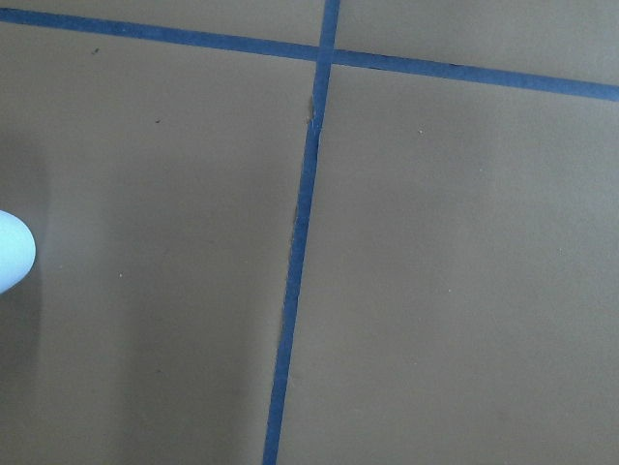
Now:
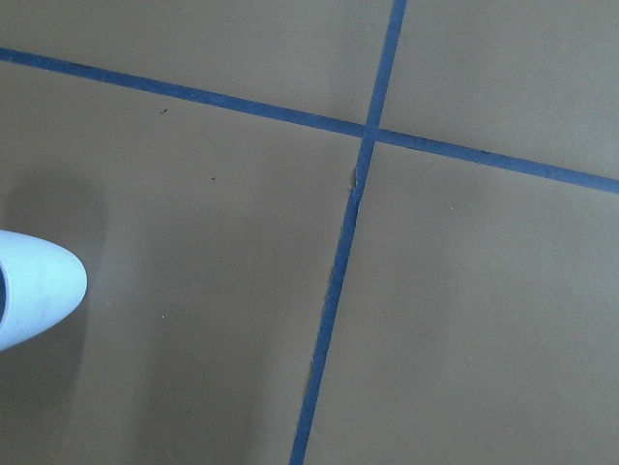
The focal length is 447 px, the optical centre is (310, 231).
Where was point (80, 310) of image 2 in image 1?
[32, 276]
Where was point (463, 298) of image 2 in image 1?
[439, 228]
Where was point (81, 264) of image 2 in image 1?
[26, 227]
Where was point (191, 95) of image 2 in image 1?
[122, 30]
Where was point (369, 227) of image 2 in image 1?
[332, 160]
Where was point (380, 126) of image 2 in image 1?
[336, 46]
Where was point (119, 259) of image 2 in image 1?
[67, 218]
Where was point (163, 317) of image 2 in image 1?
[121, 275]
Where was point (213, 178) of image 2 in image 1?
[157, 121]
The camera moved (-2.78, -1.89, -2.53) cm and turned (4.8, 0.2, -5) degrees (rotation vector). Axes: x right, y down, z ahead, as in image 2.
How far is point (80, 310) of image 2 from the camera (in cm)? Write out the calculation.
In image 1: (32, 276)
Lens distortion: small
Corrected for the turn = (32, 276) rotated by (-4.8, -0.2, 5) degrees = (23, 289)
Disparity in x = 23 - 80 = -57 px
Pixels from centre = 23 - 310 = -287 px
Depth = (focal length · move right - pixels from centre · move ahead) / disparity = (447 · (-2.78) - (-287) · (-2.53)) / (-57) = (-1242.66 - 726.11) / (-57) = -1968.77 / (-57) = 34.5 cm
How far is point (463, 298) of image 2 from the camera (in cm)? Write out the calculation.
In image 1: (439, 228)
Lens distortion: small
Corrected for the turn = (439, 228) rotated by (-4.8, -0.2, 5) degrees = (436, 277)
Disparity in x = 436 - 463 = -27 px
Pixels from centre = 436 - 310 = 126 px
Depth = (focal length · move right - pixels from centre · move ahead) / disparity = (447 · (-2.78) - 126 · (-2.53)) / (-27) = (-1242.66 - (-318.78)) / (-27) = -923.88 / (-27) = 34.2 cm
